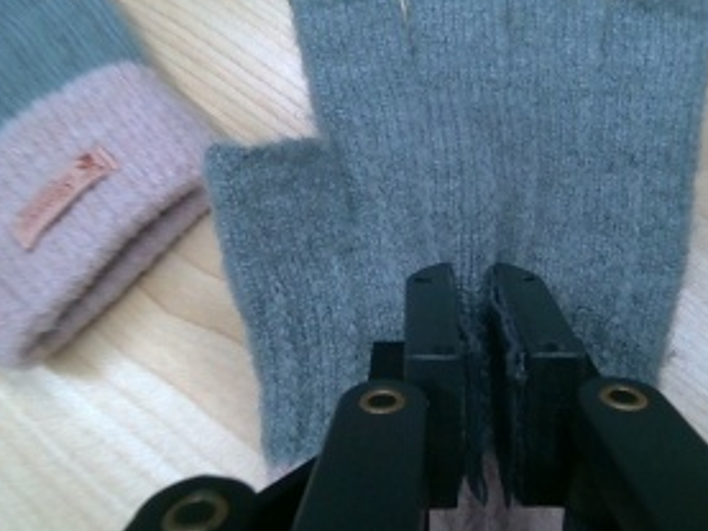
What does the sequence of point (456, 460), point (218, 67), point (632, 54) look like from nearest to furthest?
point (456, 460), point (632, 54), point (218, 67)

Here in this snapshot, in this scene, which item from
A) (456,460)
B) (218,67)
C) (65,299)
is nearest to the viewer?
(456,460)

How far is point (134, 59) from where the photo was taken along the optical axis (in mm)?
173

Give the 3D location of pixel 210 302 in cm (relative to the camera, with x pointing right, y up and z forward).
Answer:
(-3.9, -1.0, 16.0)

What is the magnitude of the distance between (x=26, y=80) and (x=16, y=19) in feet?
0.093

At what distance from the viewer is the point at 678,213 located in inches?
4.25

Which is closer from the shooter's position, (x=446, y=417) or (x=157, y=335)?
(x=446, y=417)

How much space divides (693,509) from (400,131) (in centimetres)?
9.1

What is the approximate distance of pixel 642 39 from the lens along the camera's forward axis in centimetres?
10.8

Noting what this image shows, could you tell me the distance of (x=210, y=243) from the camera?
0.165 m

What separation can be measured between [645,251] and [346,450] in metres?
0.080

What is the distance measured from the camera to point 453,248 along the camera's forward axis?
0.112m

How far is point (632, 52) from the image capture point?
0.109 metres

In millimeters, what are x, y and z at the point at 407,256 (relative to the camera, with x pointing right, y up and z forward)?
(11, 2, 115)

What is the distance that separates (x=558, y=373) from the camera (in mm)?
71

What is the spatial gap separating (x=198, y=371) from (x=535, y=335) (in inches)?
4.12

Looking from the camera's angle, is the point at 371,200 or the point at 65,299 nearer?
the point at 371,200

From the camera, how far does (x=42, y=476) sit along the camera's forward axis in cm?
15.2

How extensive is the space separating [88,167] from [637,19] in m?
0.138

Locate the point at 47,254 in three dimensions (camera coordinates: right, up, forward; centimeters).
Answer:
(-7.7, 0.3, 15.1)

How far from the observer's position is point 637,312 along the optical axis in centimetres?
10.6

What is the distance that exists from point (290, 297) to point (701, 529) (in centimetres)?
8.8
